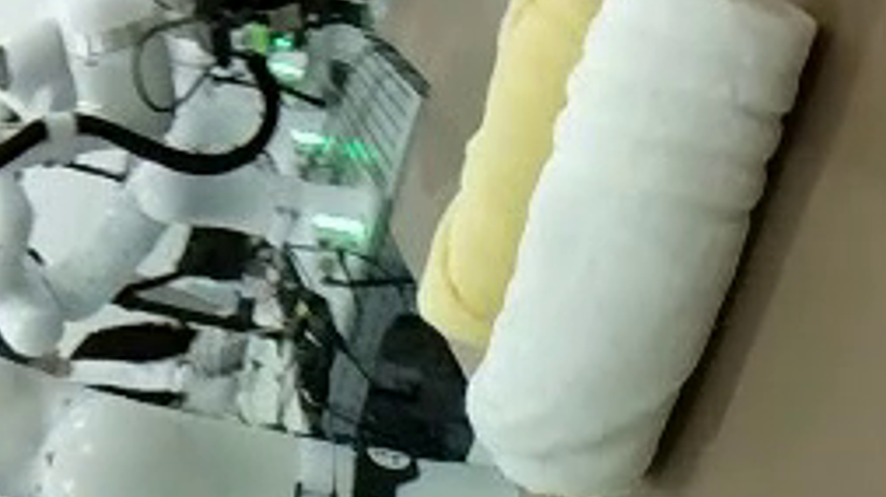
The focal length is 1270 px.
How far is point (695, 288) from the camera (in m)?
0.477
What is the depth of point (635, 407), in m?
0.489
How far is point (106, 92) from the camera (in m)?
1.116
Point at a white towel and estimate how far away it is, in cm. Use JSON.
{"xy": [681, 85], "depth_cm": 45.2}
